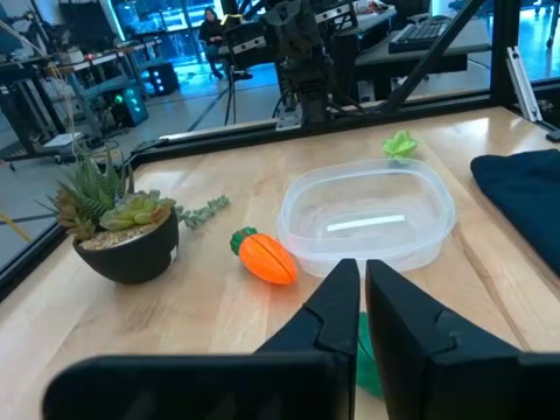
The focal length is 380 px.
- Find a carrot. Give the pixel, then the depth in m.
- (265, 257), 0.354 metres
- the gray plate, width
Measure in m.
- I can't tell, because I don't see any gray plate.
